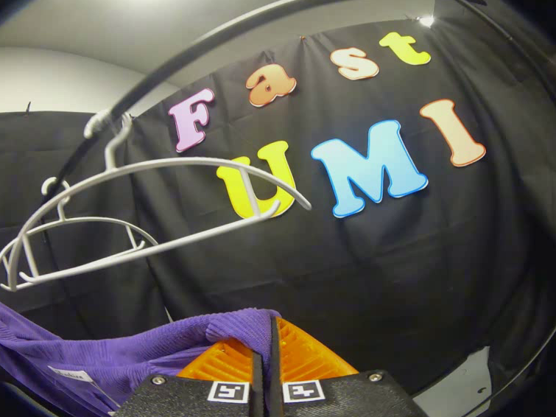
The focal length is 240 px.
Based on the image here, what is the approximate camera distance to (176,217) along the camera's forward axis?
100.7cm

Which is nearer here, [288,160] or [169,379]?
[169,379]

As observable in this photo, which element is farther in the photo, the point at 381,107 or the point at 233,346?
the point at 381,107

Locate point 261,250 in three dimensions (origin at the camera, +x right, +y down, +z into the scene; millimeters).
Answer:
(-58, 173, 838)

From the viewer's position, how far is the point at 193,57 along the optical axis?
0.151m

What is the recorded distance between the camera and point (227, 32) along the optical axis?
0.134 meters

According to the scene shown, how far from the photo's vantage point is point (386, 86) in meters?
0.714

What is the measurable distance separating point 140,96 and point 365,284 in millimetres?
786

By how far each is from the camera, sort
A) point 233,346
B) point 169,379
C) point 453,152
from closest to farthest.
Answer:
point 169,379 → point 233,346 → point 453,152

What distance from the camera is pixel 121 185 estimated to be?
1067mm

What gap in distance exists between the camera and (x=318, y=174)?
79.1 cm

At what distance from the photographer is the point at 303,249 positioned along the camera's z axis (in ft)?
2.578

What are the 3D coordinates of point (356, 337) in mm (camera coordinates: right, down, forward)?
(289, 522, 698)

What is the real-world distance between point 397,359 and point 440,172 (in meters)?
0.792

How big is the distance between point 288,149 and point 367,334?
2.680 feet

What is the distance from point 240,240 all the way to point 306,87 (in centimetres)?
73.9

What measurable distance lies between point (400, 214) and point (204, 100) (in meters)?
1.033

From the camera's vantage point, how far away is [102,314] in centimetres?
75.4

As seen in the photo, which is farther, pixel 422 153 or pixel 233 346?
pixel 422 153

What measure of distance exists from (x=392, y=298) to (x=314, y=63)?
3.514ft

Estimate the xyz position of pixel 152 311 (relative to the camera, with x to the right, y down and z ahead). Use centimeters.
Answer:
(-60.3, 56.6, 92.7)

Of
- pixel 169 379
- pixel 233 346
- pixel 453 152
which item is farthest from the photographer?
pixel 453 152

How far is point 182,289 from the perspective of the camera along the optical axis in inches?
38.27
